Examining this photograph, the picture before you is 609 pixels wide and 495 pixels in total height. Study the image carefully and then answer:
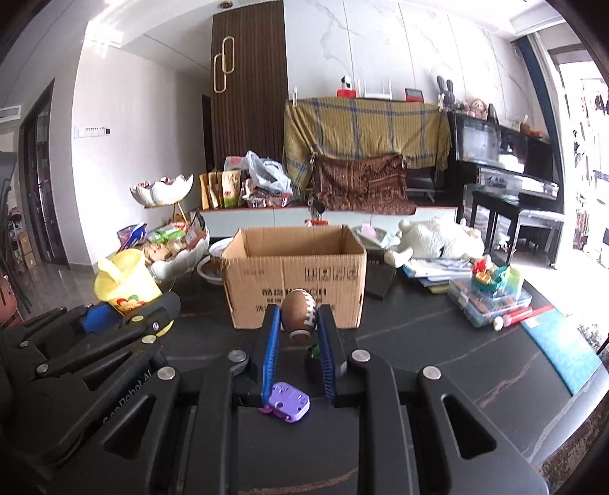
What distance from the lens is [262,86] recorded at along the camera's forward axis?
1.56m

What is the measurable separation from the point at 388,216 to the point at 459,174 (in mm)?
646

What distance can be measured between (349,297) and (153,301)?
1.023 feet

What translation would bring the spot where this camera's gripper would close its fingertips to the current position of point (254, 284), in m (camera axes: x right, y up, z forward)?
(-0.071, -0.022, 0.243)

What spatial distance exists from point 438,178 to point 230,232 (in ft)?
5.32

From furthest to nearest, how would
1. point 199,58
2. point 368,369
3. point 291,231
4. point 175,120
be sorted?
1. point 175,120
2. point 199,58
3. point 291,231
4. point 368,369

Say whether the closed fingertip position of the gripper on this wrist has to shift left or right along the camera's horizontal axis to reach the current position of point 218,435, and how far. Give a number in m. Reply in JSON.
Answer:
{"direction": "left", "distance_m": 0.020}

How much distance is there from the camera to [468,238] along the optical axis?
518 mm

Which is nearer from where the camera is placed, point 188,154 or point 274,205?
point 274,205

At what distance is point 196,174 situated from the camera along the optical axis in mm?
3472

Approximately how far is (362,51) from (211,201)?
1756 millimetres

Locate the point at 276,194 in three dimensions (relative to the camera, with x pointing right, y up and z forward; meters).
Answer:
(-0.152, 0.371, 1.595)

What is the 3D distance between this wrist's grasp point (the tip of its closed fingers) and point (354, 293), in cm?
26.1

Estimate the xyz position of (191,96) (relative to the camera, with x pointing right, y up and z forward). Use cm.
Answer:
(-174.0, 246.5, 293.6)

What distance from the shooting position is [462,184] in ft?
4.27

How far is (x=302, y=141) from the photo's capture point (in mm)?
1539

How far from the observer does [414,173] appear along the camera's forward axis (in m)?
1.55

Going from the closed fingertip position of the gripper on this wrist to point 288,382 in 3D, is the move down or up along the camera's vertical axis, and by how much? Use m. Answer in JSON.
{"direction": "down", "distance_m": 0.160}

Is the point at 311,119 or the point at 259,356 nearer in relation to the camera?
the point at 259,356

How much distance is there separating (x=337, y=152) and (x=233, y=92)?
3.391ft

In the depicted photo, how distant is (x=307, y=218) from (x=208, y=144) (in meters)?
3.13

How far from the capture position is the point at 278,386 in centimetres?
27.0

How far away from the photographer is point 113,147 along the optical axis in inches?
67.18

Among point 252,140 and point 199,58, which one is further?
point 199,58

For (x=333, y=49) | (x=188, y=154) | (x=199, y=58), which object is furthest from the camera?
(x=188, y=154)

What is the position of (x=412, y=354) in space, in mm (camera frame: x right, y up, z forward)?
(188, -175, 324)

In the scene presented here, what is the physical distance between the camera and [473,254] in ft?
1.70
